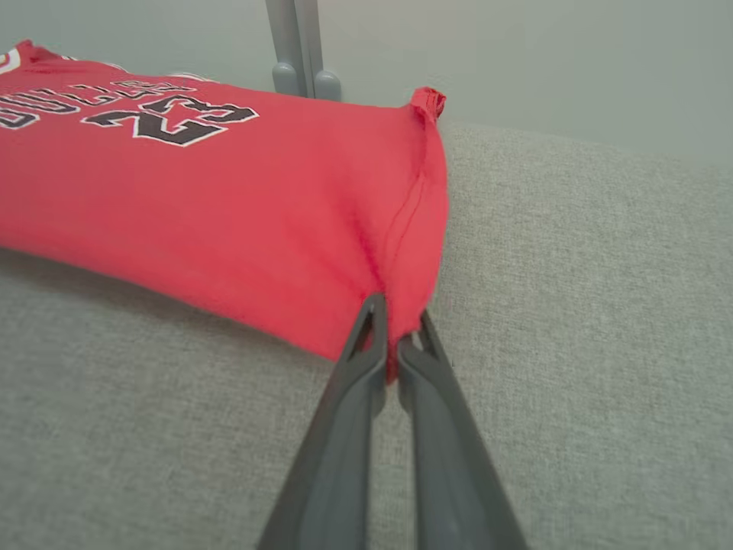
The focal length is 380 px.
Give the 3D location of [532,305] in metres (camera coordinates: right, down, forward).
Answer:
(0.077, 0.014, 0.171)

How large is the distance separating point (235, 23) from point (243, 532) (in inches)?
24.68

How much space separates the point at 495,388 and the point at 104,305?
0.170m

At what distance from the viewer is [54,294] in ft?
0.554

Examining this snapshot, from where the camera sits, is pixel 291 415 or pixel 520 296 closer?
pixel 291 415

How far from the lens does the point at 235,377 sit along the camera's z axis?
14.8 cm

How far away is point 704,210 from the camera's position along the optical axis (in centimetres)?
21.7

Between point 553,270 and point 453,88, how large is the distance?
1.415 feet

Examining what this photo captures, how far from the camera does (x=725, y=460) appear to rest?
0.441ft

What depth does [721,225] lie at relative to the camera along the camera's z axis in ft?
0.687

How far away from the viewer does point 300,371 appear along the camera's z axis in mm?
150

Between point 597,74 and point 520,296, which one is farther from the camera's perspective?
point 597,74

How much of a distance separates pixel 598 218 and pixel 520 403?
126mm

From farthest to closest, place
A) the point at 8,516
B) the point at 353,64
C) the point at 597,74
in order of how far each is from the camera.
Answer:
the point at 353,64, the point at 597,74, the point at 8,516

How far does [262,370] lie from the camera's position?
5.92 inches

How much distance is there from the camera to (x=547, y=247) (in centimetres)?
19.2

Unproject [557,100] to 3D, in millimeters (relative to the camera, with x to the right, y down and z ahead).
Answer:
(262, -240, 504)

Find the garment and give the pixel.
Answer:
(195, 207)
